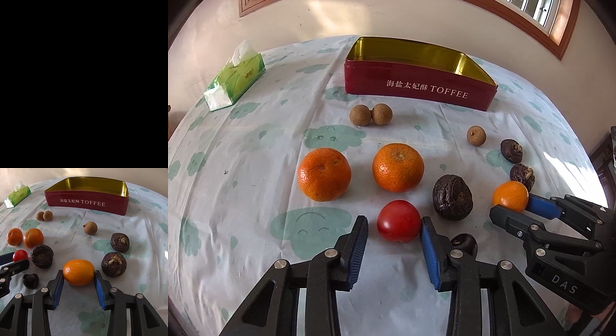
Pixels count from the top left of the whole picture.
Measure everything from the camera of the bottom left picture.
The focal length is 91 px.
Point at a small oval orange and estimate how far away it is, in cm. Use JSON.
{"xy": [79, 272], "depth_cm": 10.1}
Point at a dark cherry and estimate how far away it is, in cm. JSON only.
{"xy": [30, 281], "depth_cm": 11.3}
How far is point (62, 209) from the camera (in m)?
0.23
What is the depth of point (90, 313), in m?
0.10
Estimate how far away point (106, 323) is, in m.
0.09
